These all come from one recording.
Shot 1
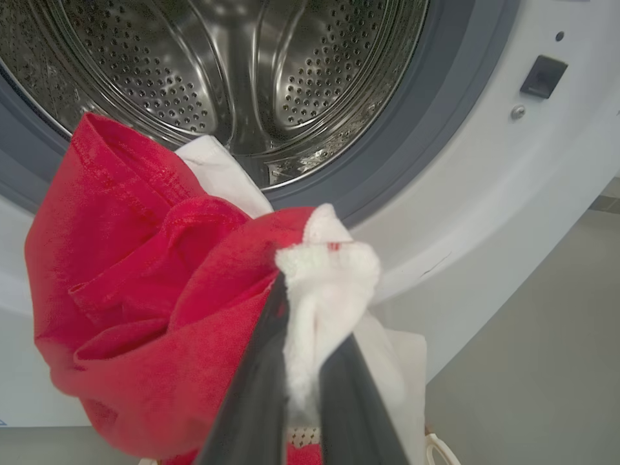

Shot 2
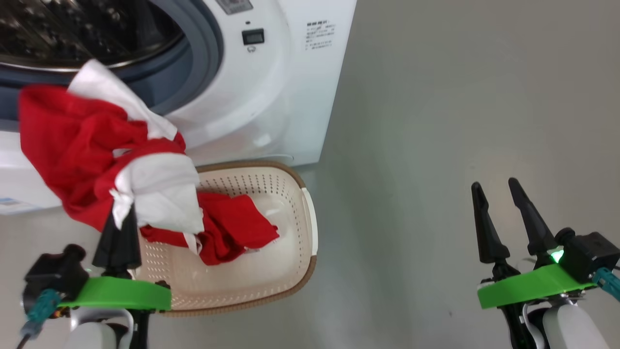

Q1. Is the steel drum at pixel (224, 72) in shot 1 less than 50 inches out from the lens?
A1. yes

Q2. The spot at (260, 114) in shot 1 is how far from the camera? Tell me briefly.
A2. Looks like 21.1 inches.

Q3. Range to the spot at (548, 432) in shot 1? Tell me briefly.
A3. About 20.3 inches from the camera.

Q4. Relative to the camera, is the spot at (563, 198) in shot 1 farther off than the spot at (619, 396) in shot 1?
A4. no

